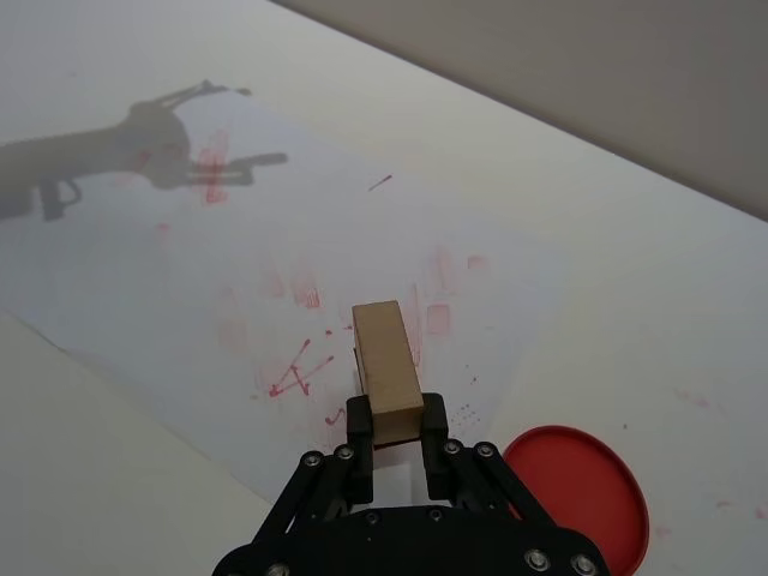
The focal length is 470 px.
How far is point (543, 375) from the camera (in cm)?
24.4
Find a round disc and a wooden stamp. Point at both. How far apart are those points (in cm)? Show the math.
Round disc: at (582, 486), depth ≈ 20.1 cm
Wooden stamp: at (387, 360), depth ≈ 16.7 cm
Gap across the image ≈ 10.3 cm
Depth gap = 20.1 − 16.7 = 3.4 cm
Distance = √(gap across the image² + depth gap²) = √(10.3² + 3.4²) = 10.8 cm
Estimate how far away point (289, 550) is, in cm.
10.0
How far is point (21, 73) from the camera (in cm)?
33.0
